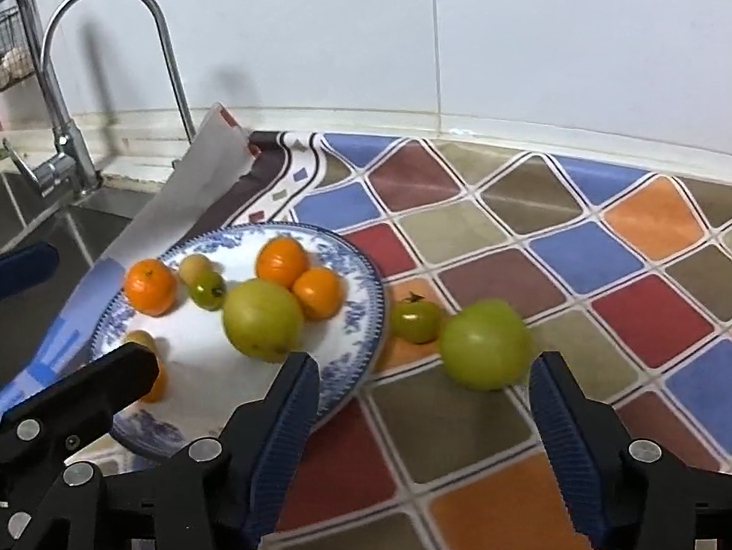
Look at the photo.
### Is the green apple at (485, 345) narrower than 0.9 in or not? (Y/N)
N.

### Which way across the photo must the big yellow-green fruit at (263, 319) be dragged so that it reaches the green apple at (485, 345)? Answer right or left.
right

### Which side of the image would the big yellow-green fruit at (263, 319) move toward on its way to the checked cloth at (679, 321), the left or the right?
right

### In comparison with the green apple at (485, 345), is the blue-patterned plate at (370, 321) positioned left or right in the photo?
left

